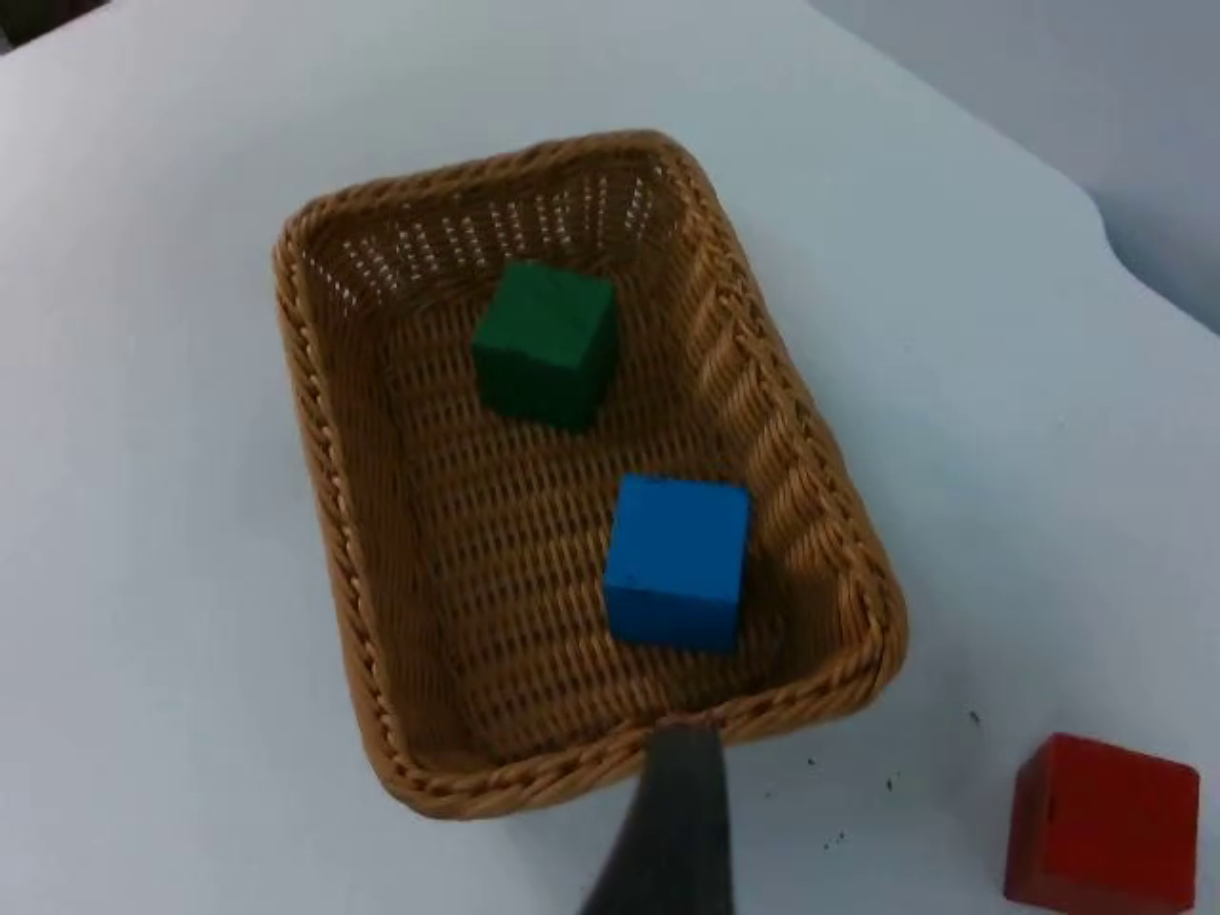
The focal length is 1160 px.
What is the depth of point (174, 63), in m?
0.663
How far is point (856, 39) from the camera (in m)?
0.660
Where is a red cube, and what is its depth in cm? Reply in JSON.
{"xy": [1104, 824], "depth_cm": 38.9}
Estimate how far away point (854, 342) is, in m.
0.554
